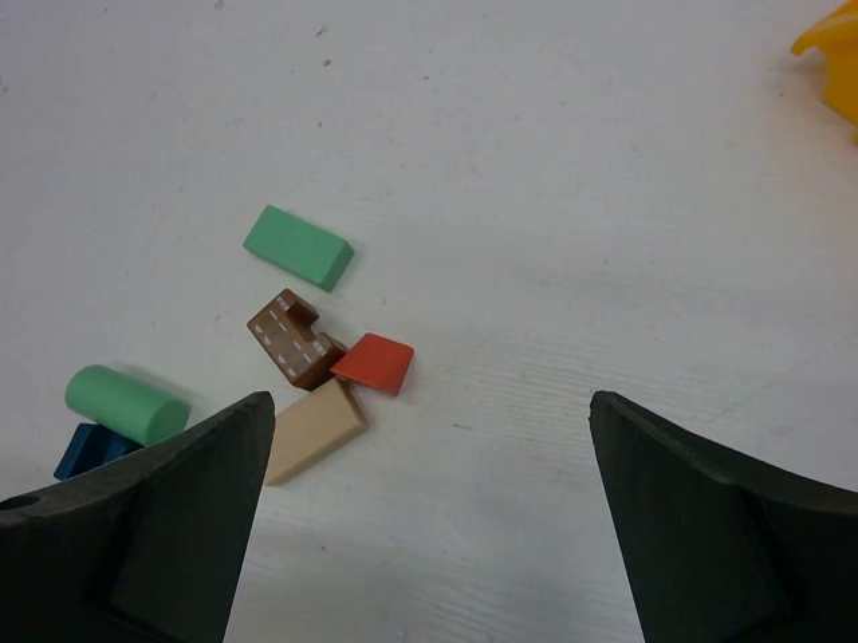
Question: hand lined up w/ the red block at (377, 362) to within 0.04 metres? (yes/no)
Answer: No.

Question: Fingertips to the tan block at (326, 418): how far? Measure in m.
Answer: 0.132 metres.

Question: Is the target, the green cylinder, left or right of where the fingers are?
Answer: Left.

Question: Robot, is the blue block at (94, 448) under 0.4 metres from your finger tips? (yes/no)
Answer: Yes.

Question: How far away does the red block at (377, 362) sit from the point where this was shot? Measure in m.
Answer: 0.265 metres.

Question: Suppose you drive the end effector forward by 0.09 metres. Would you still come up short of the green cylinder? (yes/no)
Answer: No.

